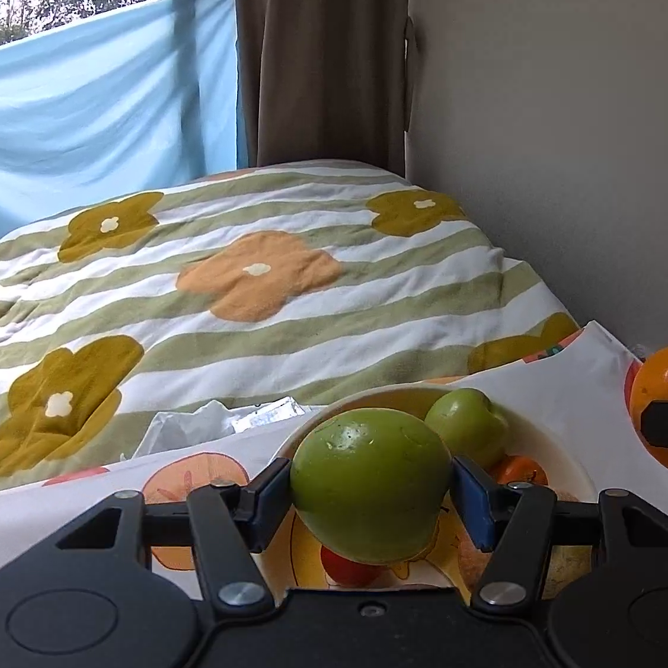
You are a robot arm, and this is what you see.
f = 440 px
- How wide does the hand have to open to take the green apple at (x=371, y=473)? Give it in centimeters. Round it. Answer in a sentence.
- The physical width of the green apple at (x=371, y=473) comes out to 5 centimetres.
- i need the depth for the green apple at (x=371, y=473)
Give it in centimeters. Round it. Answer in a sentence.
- The estimated depth of the green apple at (x=371, y=473) from the camera is 12 centimetres.
